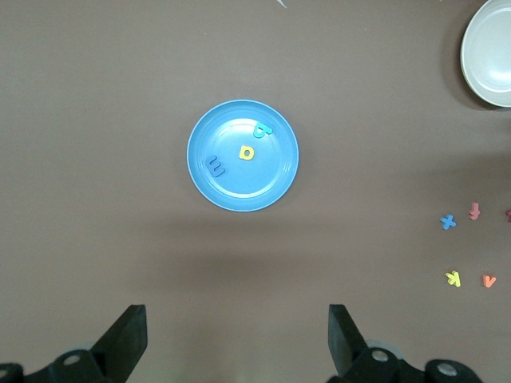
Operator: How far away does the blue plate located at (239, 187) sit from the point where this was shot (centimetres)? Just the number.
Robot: 56.9
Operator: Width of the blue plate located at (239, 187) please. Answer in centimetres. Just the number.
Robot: 19.7
